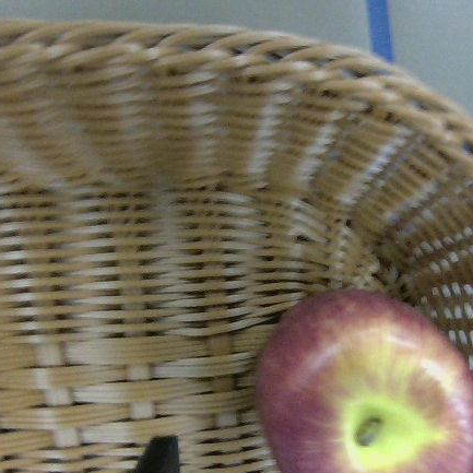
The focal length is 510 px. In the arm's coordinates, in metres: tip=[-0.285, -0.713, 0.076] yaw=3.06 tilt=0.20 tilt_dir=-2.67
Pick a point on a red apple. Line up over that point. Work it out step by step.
Red apple: at (371, 409)
Where the gripper would land: (327, 441)
Error right in the picture ≈ 0.014 m
Error up in the picture ≈ 0.009 m
Picture right, in the arm's axes = (cos(yaw), sin(yaw)) = (cos(3.06), sin(3.06)) = (-0.997, 0.082)
Picture up, in the arm's axes = (-sin(yaw), cos(yaw)) = (-0.082, -0.997)
Move = error right × picture right + error up × picture up = 0.014 × (-0.997, 0.082) + 0.009 × (-0.082, -0.997) = (-0.015, -0.008) m
Target = tip + move = (-0.285, -0.713) + (-0.015, -0.008) = (-0.300, -0.721) m
Length of the move = √((-0.015)² + (-0.008)²) = 0.017 m
Lined up before moving (within 0.02 m)? 0.017 < 0.02, so yes
